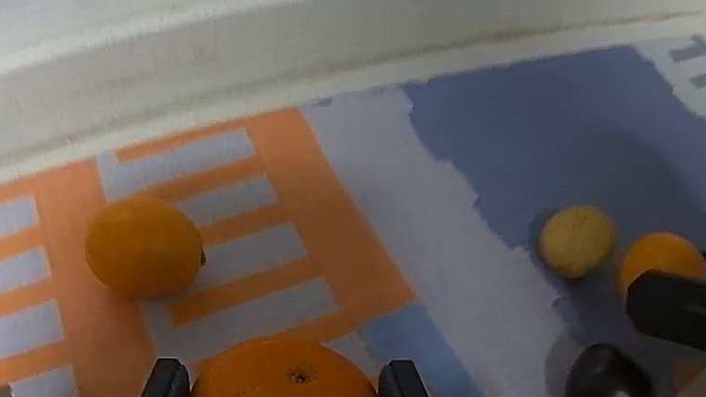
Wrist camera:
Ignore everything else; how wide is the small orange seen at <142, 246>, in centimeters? Approximately 3.7 centimeters.
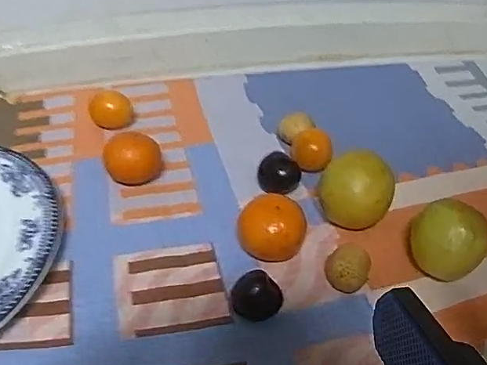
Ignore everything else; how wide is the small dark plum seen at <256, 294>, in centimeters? Approximately 2.5 centimeters.
